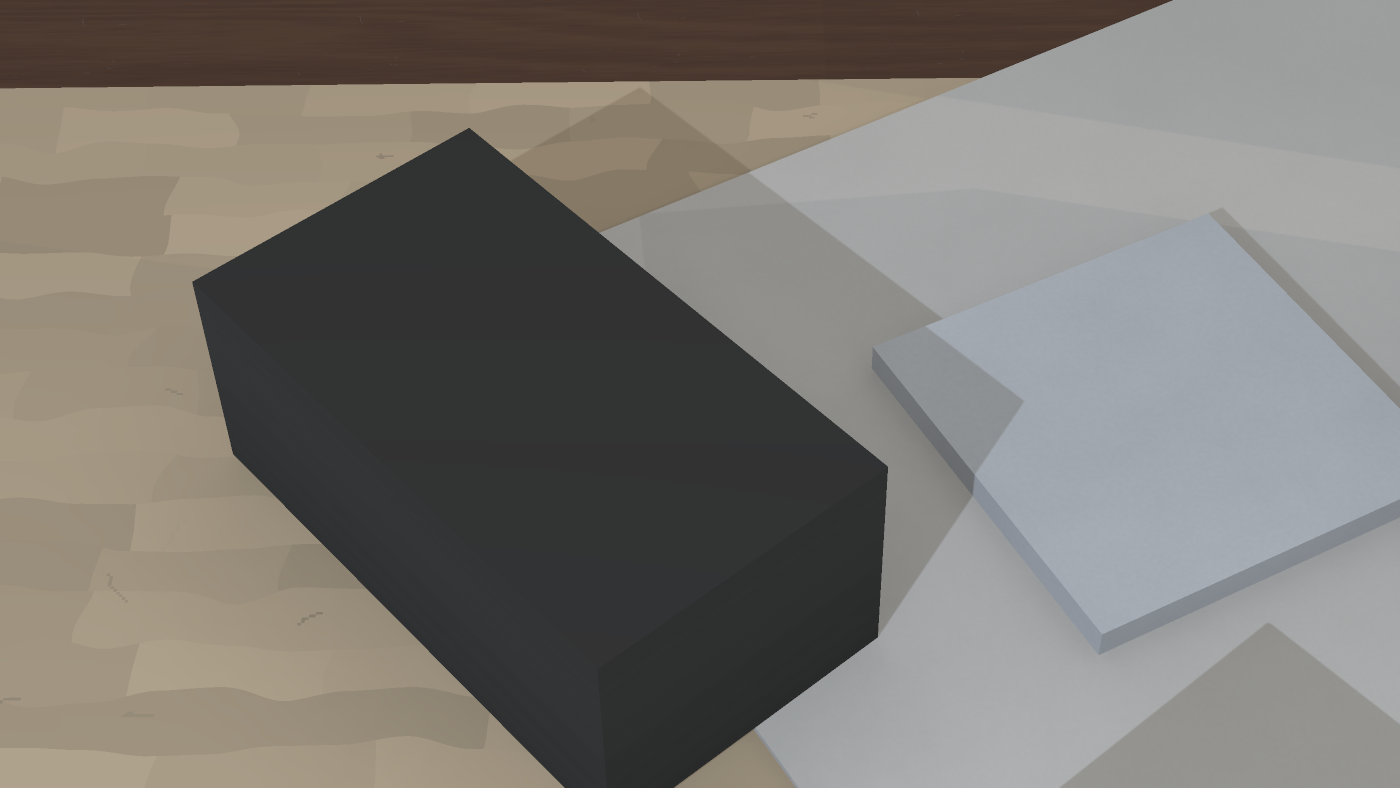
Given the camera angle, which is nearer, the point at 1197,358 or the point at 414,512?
the point at 414,512

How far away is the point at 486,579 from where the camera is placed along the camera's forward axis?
380 millimetres

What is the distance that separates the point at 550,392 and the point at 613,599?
0.145 ft

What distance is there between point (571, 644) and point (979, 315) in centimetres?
13.4

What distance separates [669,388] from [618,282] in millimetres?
26

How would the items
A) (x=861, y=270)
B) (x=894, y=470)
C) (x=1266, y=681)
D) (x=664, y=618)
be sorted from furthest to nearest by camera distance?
(x=861, y=270), (x=894, y=470), (x=1266, y=681), (x=664, y=618)

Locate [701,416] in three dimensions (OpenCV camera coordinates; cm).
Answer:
(0.0, 0.4, 39.6)

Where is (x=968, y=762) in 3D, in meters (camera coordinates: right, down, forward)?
(0.044, 0.061, 0.403)

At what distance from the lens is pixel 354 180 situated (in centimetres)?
50.4

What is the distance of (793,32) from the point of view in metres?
1.608

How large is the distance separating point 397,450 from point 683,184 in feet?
0.424

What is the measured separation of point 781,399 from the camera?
0.398m

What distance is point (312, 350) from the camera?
16.04 inches

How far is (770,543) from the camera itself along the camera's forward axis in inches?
14.87

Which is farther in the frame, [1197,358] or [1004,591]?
[1197,358]

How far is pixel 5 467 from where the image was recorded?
452 millimetres

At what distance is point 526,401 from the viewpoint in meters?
0.399
